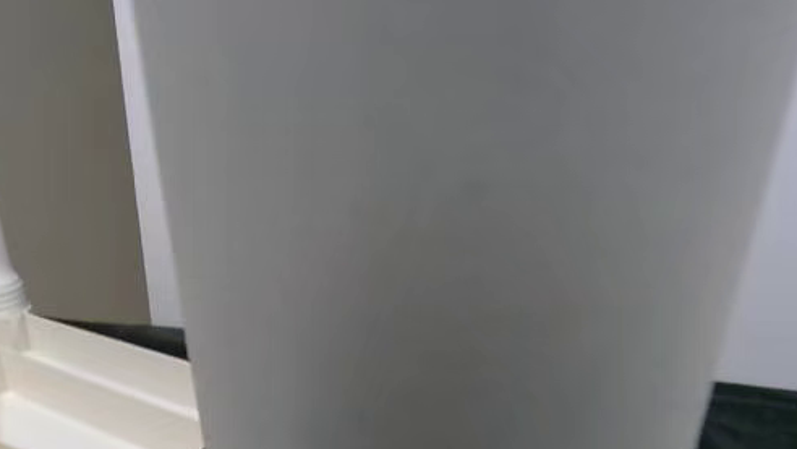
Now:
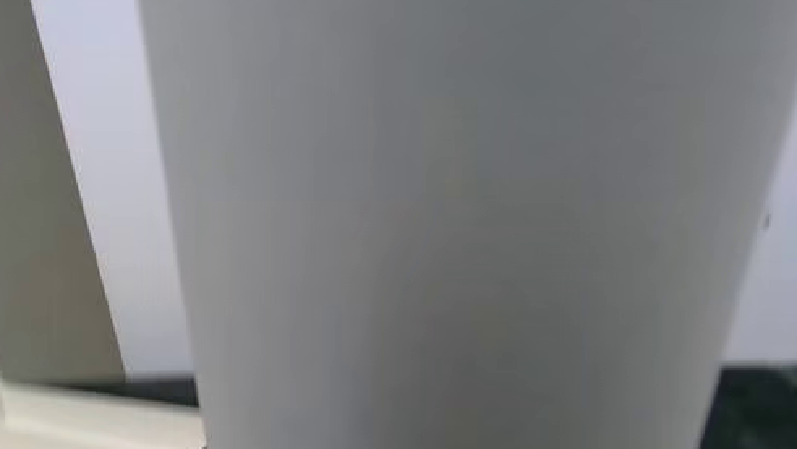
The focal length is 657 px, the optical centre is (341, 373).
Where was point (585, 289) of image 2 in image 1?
out of view
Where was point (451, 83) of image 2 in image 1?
out of view
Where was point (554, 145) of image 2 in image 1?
out of view
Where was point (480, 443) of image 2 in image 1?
out of view
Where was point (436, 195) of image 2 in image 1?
out of view
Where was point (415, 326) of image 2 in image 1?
out of view
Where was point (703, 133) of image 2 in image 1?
out of view
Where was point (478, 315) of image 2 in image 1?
out of view
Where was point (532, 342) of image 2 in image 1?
out of view
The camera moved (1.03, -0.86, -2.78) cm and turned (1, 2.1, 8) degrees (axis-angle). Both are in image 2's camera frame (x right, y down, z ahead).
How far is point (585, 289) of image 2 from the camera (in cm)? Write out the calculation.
Same point in image 1: out of view, so can't triangulate
Estimated depth ≈ 4.8 cm
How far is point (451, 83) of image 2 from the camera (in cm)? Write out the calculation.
Same point in image 1: out of view, so can't triangulate
Estimated depth ≈ 4.2 cm
